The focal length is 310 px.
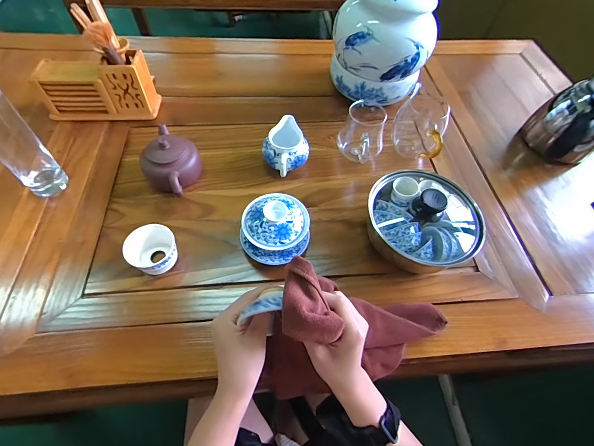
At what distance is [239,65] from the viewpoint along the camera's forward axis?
2.436 feet

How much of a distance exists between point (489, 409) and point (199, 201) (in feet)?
5.499

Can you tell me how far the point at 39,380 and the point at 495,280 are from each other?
2.088 feet

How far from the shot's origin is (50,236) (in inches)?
18.41

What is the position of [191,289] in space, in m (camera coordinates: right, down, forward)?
(-0.150, 0.095, 0.438)

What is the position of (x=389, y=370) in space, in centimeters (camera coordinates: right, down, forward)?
(12.2, 19.5, 40.5)

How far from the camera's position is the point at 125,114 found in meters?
0.615

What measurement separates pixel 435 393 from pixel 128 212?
124.9cm

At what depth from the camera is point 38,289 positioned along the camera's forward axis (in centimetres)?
42.4

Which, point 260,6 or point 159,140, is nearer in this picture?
point 159,140

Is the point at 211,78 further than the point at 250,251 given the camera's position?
Yes

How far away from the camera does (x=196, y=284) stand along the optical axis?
0.443m

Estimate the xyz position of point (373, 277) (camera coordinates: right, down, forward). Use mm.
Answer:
(114, 81, 455)

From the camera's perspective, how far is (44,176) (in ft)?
1.675

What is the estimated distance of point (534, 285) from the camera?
477 mm

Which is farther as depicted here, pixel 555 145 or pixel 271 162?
pixel 555 145

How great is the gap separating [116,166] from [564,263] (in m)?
0.800

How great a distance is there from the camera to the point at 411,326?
0.405 m

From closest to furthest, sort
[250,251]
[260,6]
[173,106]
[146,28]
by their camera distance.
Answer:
[250,251] < [173,106] < [260,6] < [146,28]

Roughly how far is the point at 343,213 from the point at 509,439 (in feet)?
5.365

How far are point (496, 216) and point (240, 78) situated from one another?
0.626m

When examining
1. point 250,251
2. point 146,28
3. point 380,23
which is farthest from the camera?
point 146,28

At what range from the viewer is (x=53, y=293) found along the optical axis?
1.385 ft
